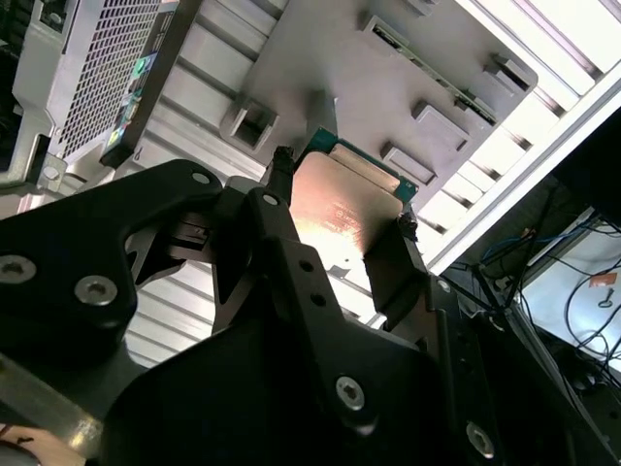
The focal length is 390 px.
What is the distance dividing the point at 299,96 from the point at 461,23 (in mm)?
148

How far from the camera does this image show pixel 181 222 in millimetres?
100

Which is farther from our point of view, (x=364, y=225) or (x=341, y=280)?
(x=341, y=280)

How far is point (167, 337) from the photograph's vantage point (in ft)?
1.751

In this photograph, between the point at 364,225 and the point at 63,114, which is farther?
the point at 63,114

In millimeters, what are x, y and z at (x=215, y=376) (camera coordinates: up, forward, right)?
(-24, 63, -15)

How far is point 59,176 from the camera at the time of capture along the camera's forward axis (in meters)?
0.232

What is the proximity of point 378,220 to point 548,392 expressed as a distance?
7.7cm

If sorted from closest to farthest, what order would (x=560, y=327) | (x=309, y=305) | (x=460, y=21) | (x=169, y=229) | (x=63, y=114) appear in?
(x=309, y=305), (x=169, y=229), (x=63, y=114), (x=460, y=21), (x=560, y=327)

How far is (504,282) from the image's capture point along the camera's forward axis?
148.9 cm

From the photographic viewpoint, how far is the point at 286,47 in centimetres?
32.9

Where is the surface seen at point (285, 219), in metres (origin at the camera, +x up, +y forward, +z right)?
(0.003, 0.103, -0.006)

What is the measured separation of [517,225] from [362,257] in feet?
4.781

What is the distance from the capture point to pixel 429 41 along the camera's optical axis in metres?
0.324

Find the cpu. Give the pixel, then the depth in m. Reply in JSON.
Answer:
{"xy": [340, 204], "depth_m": 0.143}

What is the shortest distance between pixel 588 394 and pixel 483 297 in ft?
3.069

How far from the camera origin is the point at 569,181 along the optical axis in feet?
3.829

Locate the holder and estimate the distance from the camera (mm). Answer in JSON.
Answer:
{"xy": [388, 87], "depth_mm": 344}

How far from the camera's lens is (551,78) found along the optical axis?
34.3cm
